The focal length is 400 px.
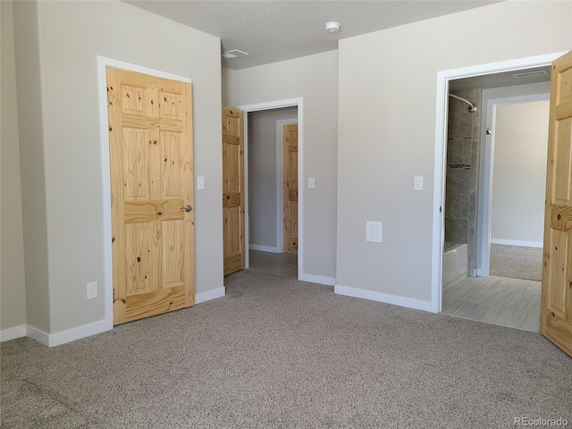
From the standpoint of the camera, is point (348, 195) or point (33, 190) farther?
point (348, 195)

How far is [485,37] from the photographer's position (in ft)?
10.5

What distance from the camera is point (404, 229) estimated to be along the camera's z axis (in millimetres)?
3689

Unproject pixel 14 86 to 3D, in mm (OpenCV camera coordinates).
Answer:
(-1988, -940, 2928)

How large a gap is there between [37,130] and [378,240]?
295cm

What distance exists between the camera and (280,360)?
102 inches

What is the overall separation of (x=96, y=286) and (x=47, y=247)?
1.56 ft

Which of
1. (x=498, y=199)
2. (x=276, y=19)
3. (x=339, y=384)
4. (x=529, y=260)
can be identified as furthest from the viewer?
(x=498, y=199)

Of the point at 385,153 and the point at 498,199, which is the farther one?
the point at 498,199

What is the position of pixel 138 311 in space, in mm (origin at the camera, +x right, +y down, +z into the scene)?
(-1225, 803, 3309)

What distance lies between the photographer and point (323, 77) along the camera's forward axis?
4.39 m

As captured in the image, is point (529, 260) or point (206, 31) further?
point (529, 260)

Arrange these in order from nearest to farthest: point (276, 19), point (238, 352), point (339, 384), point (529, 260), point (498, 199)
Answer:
point (339, 384), point (238, 352), point (276, 19), point (529, 260), point (498, 199)

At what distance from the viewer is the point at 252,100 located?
4.99 m

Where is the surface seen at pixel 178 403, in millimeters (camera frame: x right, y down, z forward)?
(-563, 988, 2088)

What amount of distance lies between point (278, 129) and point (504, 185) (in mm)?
4174

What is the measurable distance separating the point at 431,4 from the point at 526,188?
16.5 feet

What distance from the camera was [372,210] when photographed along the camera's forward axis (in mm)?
3875

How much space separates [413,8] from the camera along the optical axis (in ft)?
10.5

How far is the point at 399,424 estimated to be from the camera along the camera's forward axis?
191 centimetres

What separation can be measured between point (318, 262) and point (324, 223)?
45 cm

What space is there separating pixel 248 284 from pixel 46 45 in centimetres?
289

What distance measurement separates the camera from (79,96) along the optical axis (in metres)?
2.88
